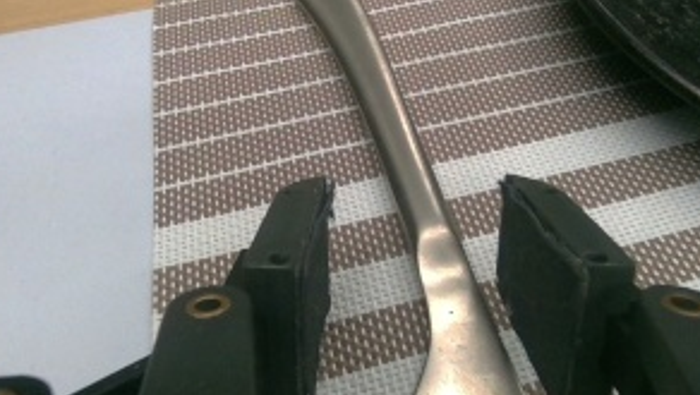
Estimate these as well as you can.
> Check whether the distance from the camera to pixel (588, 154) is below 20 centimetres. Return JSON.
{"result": true}
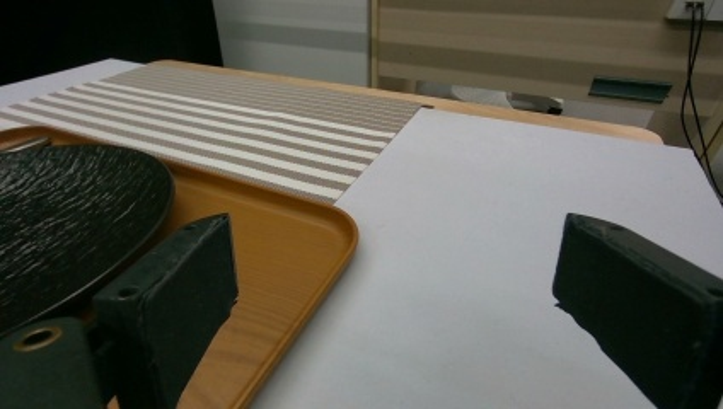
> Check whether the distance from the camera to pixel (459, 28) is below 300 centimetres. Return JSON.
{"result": true}
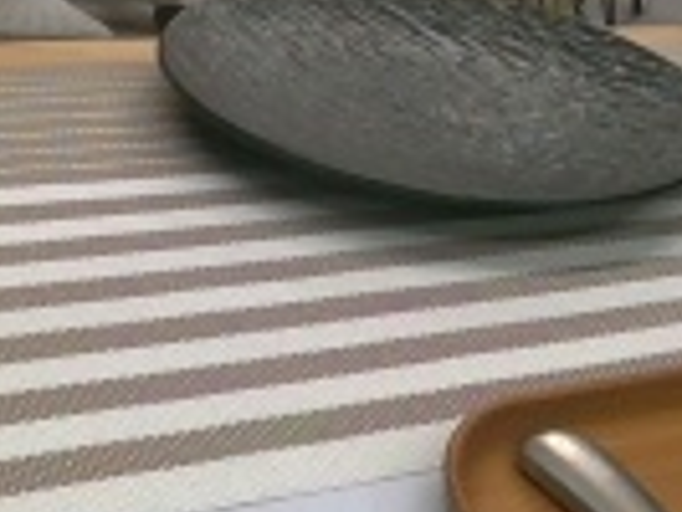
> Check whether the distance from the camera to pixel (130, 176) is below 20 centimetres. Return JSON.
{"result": false}
